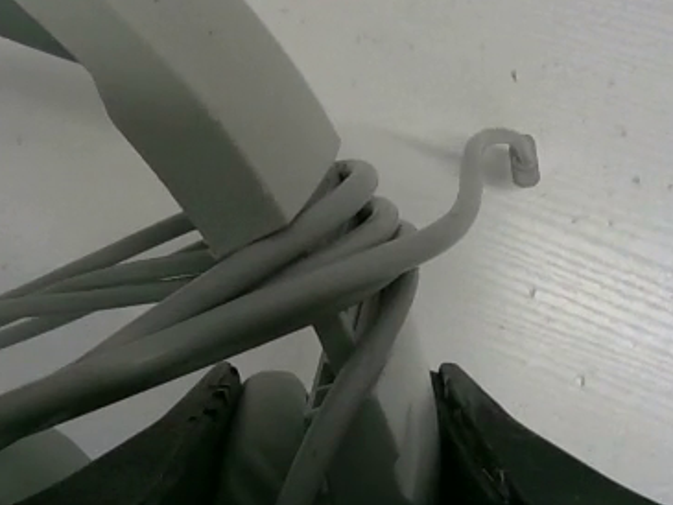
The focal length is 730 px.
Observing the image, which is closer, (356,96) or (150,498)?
(150,498)

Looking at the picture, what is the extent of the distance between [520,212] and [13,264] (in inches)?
9.04

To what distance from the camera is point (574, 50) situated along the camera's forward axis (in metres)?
0.30

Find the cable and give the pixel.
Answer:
[172, 343]

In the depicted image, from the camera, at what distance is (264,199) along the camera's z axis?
0.10 metres

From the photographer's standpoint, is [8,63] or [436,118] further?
[8,63]

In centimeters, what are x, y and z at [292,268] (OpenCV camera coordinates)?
(-0.6, 0.2, 10.6)

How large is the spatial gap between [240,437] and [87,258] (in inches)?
8.99

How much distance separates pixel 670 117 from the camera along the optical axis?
0.29m

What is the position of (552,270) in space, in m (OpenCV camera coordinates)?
(0.089, 0.007, 0.298)

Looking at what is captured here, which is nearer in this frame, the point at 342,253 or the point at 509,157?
the point at 342,253

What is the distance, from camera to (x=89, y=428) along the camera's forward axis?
0.33m

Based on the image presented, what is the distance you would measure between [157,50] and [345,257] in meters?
0.04

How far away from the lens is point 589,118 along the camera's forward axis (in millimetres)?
296

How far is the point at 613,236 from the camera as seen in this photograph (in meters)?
0.29

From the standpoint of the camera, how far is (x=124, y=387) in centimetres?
10.1

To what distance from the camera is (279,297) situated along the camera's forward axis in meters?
0.10

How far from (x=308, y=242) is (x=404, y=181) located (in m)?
0.21
